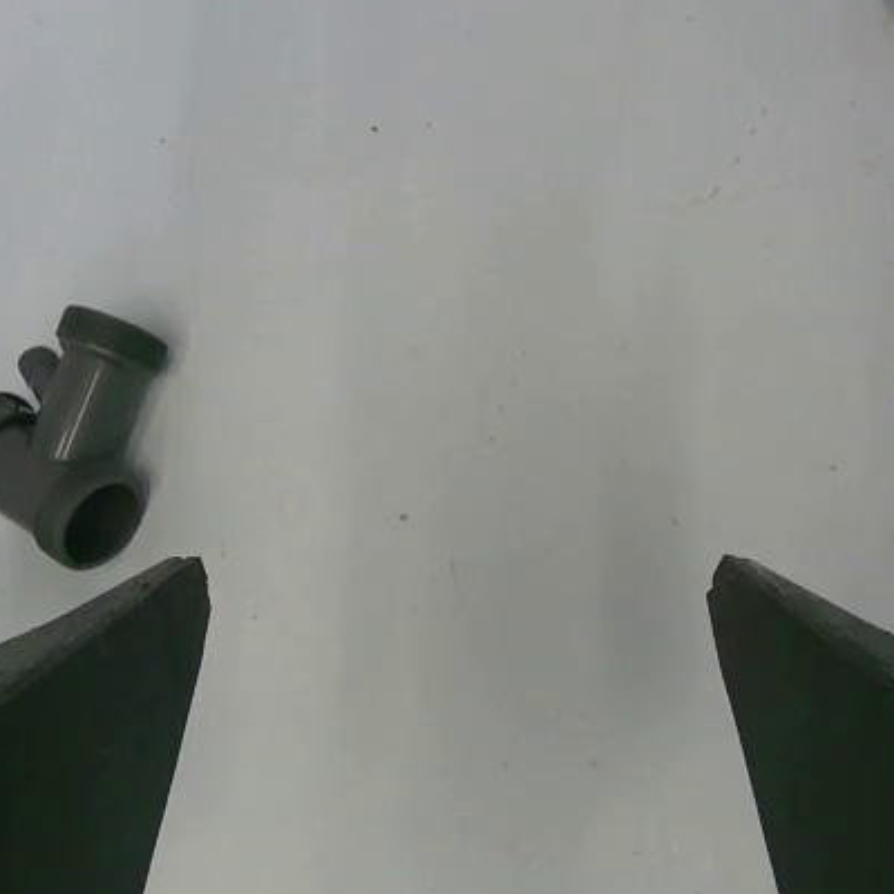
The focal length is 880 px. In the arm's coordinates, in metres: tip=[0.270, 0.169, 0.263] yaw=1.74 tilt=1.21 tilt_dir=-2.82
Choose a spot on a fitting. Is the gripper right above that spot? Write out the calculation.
Fitting: pixel (48, 465)
Spot straight below the gripper: (684, 676)
Error right in the picture ~ -0.301 m
Error up in the picture ~ 0.110 m
Picture right, in the arm's axes = (cos(yaw), sin(yaw)) = (cos(1.74), sin(1.74)) = (-0.168, 0.986)
Picture up, in the arm's axes = (-sin(yaw), cos(yaw)) = (-0.986, -0.168)
Move = error right * picture right + error up * picture up = -0.301 * (-0.168, 0.986) + 0.110 * (-0.986, -0.168) = (-0.058, -0.315) m
Goal = tip + move = (0.270, 0.169) + (-0.058, -0.315) = (0.212, -0.146) m
Distance to move = sqrt((-0.058)**2 + (-0.315)**2) = 0.320 m
Lined up (within 0.02 m)? 0.320 >= 0.02, so no
